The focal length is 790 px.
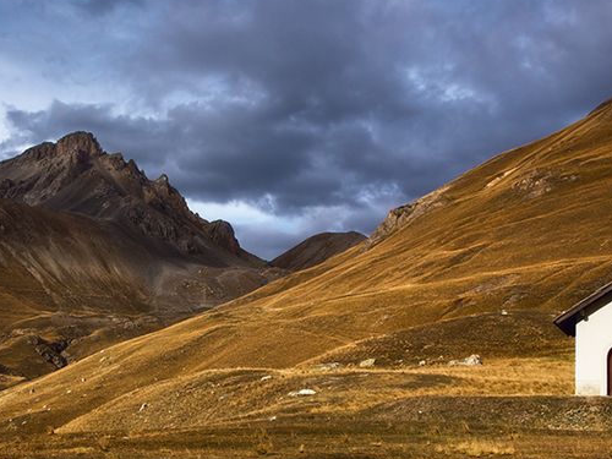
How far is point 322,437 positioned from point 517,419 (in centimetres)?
919

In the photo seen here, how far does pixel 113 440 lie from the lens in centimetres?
3083

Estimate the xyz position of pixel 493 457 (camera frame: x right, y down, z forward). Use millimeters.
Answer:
(5302, 6510, 23686)

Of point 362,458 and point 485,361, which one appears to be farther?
point 485,361

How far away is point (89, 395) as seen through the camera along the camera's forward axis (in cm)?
6526

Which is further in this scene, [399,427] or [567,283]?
[567,283]

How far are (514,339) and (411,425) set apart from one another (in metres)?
30.4

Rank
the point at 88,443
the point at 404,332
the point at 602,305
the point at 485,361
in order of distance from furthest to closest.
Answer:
1. the point at 404,332
2. the point at 485,361
3. the point at 602,305
4. the point at 88,443

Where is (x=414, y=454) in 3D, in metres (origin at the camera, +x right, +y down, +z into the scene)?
(3.19, 6.77, 24.59)

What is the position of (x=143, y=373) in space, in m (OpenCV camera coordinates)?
(-14.91, 13.26, 71.92)

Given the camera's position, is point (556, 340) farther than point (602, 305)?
Yes

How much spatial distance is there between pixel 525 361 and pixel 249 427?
26.4 metres

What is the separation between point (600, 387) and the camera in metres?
42.0

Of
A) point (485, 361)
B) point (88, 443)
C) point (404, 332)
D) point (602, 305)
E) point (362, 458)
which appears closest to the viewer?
point (362, 458)

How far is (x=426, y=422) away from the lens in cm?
3429

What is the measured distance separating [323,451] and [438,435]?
19.6 feet

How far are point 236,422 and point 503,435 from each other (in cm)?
1349

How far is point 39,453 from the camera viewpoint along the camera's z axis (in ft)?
80.5

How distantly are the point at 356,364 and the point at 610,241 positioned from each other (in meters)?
33.0

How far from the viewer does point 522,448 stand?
2567 centimetres

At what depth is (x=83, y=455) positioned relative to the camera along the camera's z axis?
2400 centimetres

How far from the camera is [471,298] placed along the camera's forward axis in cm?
7842

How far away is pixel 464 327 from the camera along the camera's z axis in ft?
218
